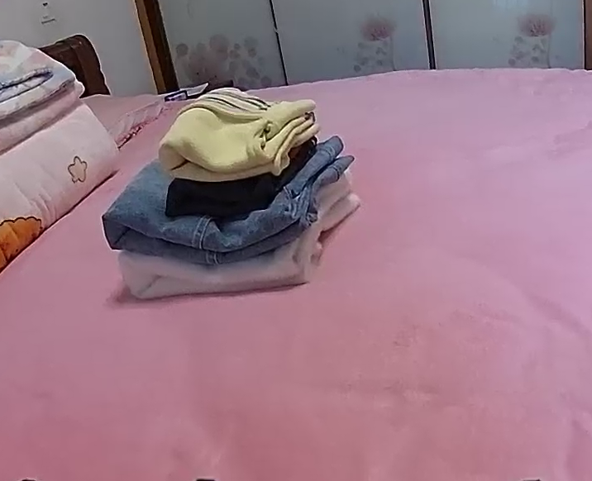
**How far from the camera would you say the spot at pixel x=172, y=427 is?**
42.0 centimetres

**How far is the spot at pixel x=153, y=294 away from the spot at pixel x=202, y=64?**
215.7 centimetres

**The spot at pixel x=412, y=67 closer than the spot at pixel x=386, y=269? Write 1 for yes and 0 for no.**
0

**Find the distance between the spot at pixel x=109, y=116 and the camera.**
158.5 centimetres

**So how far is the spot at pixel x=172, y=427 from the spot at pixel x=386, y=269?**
29.6 centimetres

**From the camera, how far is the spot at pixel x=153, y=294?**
64.2 centimetres

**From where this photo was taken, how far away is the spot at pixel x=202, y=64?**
252.4 centimetres

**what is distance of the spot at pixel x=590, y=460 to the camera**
28.9 centimetres

